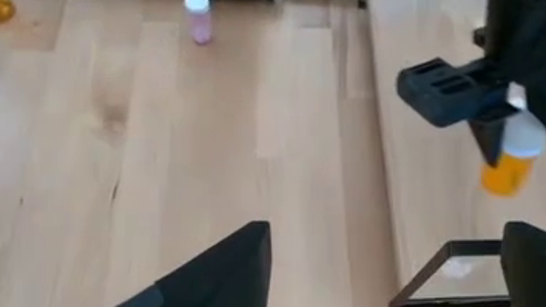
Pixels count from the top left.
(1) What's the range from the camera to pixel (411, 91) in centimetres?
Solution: 32
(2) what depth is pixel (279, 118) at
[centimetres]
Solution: 58
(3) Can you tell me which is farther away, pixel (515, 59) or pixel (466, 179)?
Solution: pixel (466, 179)
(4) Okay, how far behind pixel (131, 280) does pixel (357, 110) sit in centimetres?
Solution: 9
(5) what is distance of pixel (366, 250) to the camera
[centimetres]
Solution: 51
